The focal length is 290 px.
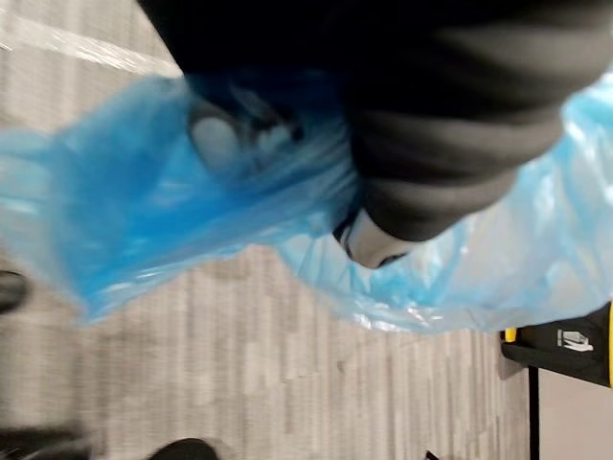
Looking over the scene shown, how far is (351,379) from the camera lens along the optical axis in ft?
3.052

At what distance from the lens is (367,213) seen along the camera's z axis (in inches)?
2.95

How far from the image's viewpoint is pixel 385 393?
1014 millimetres

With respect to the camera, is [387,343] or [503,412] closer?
[387,343]

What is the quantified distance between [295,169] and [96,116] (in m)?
0.102

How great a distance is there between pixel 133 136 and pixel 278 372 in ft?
2.526

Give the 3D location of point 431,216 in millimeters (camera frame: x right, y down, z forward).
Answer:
(25, -5, 62)

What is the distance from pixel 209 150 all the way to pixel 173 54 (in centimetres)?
2.9

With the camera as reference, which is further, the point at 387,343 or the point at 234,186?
the point at 387,343

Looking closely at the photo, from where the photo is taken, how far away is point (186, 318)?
24.78 inches

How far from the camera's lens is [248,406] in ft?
2.337

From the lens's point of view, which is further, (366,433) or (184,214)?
(366,433)

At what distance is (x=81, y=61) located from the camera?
0.496 meters

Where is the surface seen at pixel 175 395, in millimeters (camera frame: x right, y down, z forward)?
(-293, 330, 610)

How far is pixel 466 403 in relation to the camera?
1.363m

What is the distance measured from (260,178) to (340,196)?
2.6cm

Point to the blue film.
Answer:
(171,210)

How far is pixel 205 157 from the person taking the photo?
0.317 ft
